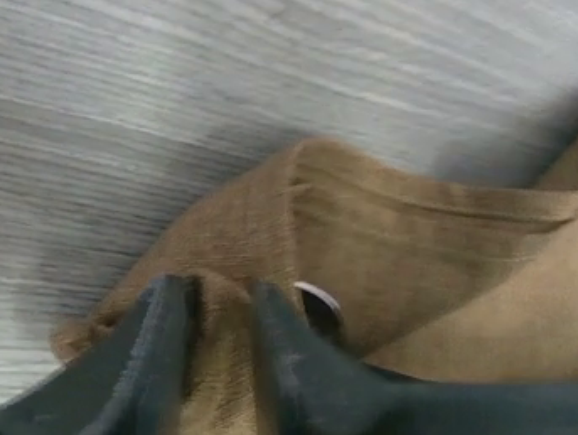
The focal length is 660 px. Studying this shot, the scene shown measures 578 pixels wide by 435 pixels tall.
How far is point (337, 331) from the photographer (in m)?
0.220

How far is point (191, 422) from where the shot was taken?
0.153m

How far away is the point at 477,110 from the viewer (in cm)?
23.7

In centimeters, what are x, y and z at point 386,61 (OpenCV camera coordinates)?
(3.0, -4.8, 20.8)

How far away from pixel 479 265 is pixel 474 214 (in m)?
0.020

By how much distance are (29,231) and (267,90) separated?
0.075m

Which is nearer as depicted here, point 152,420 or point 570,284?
point 152,420

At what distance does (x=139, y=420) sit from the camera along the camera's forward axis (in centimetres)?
7.3

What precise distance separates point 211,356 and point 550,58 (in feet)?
0.585

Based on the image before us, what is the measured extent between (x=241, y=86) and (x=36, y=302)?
78 millimetres

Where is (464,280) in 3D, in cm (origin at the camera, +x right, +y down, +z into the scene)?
(6.2, 2.3, 24.3)

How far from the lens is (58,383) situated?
0.276 ft

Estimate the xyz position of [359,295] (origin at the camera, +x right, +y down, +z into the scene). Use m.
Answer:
(0.023, 0.026, 0.222)

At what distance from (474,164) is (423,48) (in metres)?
0.050

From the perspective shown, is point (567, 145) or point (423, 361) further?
point (567, 145)

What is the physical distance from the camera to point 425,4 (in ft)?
0.697

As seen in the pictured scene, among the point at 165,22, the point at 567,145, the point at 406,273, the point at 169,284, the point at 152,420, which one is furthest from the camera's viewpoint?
the point at 567,145

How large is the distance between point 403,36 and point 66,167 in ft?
0.372

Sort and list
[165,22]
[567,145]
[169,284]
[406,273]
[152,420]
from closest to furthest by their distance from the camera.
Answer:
[152,420] < [169,284] < [165,22] < [406,273] < [567,145]

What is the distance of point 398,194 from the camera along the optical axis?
21.9cm

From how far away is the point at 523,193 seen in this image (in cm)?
24.7

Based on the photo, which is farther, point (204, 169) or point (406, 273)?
point (406, 273)

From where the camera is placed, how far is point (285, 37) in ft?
0.608
